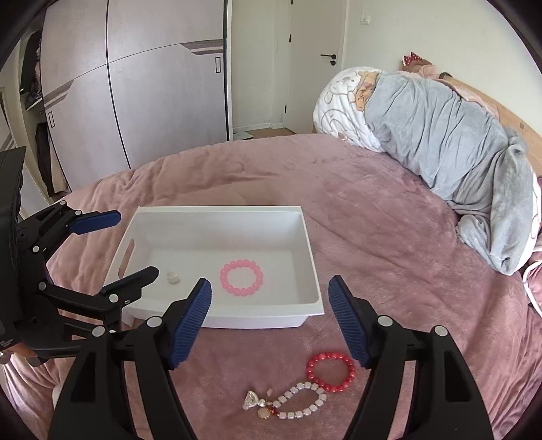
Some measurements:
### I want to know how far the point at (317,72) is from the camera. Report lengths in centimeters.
Around 159.7 centimeters.

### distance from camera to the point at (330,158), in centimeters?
Around 67.6 centimeters.

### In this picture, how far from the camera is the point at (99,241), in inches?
Around 14.1 inches.

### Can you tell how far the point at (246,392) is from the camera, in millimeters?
Around 207 millimeters.

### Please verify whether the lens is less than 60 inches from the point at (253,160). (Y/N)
Y.

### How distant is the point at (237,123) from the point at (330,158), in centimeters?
Around 191.5 centimeters.

